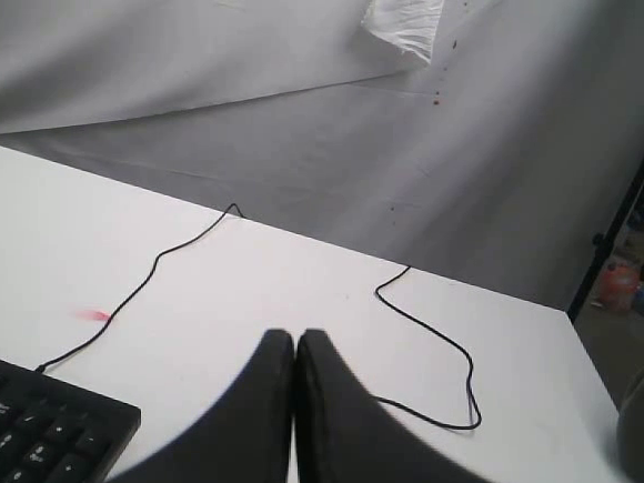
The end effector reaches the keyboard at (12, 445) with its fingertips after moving 5.9 in to the left, 5.4 in down and 5.8 in forward.
